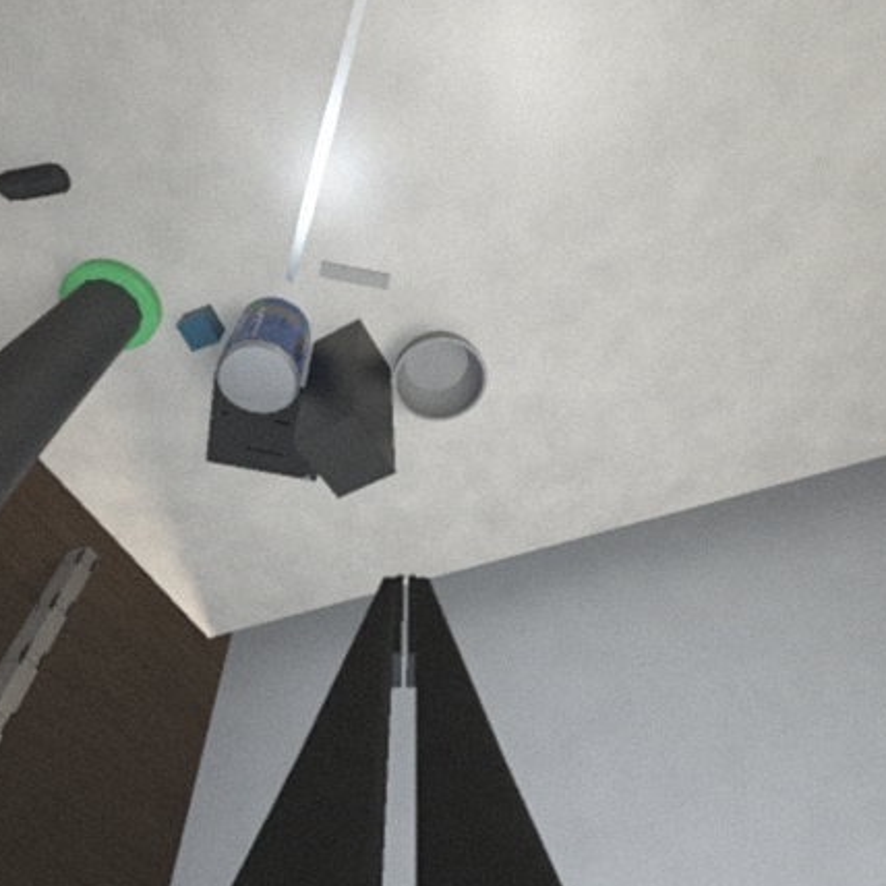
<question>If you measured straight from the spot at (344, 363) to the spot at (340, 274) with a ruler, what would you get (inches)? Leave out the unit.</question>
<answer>4.0</answer>
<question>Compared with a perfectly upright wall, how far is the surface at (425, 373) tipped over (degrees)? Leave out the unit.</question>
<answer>89</answer>
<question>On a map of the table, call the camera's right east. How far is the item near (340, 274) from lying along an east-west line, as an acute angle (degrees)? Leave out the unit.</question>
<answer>14</answer>
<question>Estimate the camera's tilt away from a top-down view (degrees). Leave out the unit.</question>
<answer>36</answer>
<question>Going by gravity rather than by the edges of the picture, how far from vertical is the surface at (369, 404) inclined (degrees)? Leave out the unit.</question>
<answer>0</answer>
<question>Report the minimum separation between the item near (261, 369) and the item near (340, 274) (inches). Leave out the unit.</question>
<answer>1.6</answer>
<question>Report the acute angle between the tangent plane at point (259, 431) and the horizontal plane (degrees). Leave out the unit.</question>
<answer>0</answer>
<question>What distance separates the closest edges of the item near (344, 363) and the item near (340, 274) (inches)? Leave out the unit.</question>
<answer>1.4</answer>
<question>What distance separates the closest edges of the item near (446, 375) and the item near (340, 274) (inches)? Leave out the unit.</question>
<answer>2.2</answer>
